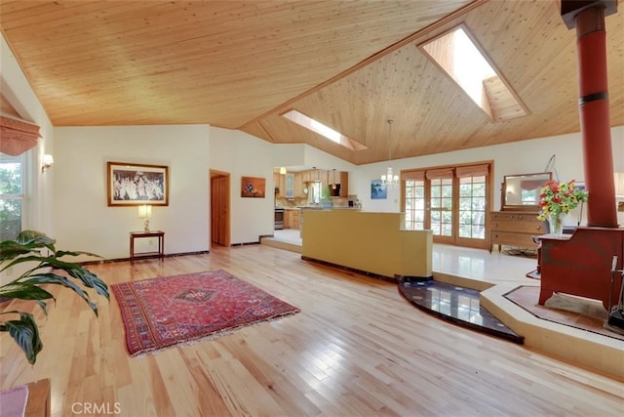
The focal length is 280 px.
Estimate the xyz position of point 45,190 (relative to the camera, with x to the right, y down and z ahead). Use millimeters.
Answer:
(-4217, -278, 4473)

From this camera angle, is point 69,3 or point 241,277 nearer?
point 69,3

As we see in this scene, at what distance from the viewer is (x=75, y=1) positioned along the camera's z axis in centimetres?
233

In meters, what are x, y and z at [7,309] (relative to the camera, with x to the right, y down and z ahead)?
(-3.42, 1.13, 3.18)

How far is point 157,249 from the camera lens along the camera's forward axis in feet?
19.8

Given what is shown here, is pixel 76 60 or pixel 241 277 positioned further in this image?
pixel 241 277

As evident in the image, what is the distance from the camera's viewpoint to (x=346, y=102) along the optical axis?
18.2 feet

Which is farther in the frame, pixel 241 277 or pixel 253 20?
pixel 241 277

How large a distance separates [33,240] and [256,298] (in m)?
2.51

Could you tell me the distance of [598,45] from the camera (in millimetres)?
2523

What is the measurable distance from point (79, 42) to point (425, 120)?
5.49 meters

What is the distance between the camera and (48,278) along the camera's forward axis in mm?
1036

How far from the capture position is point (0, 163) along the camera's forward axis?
141 inches

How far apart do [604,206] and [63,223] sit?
25.1 feet

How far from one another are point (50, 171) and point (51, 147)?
1.36ft

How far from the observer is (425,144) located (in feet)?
22.2

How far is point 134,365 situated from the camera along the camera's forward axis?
2.08m

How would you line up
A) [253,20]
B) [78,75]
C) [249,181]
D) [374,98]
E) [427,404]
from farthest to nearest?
[249,181] → [374,98] → [78,75] → [253,20] → [427,404]

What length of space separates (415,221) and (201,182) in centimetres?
564

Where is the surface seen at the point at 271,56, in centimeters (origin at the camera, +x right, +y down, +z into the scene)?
(-52, -196, 365)

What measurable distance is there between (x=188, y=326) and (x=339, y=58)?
12.5 ft

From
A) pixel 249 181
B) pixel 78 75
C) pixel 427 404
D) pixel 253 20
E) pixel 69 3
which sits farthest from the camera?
pixel 249 181

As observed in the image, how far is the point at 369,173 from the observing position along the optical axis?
8906 millimetres
